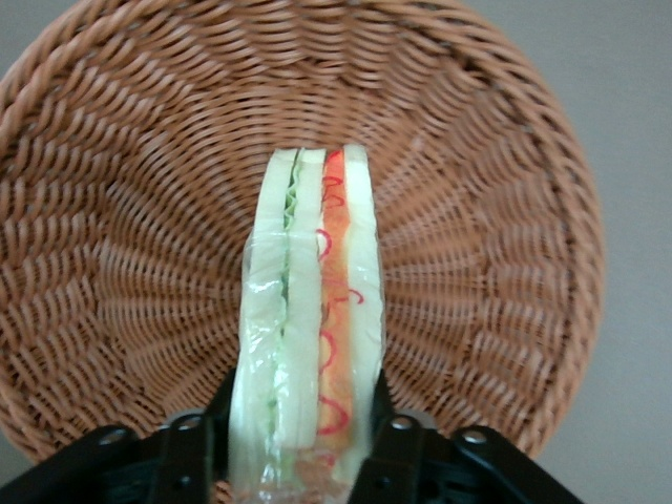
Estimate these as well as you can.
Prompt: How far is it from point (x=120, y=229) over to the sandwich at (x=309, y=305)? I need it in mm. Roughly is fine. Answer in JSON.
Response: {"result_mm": 137}

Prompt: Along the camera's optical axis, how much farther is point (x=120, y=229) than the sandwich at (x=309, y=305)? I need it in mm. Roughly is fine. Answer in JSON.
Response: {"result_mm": 79}

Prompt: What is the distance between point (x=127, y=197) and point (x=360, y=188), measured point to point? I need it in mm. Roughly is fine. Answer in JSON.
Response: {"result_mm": 133}

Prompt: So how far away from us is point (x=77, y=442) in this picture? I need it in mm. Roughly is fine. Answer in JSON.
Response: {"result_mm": 106}

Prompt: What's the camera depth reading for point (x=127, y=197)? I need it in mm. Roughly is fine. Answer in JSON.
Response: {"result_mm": 218}

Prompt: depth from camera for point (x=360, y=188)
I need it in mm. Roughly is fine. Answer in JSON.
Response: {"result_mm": 165}

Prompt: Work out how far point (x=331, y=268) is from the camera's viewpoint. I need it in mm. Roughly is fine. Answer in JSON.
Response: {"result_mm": 147}

